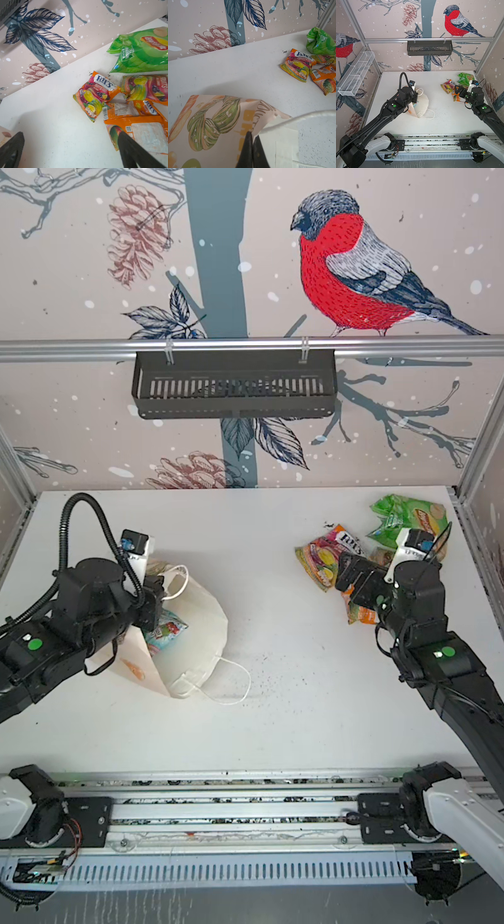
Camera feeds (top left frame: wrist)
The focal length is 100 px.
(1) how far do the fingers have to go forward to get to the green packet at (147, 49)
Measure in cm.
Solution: 20.6
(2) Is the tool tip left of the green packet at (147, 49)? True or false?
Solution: True.
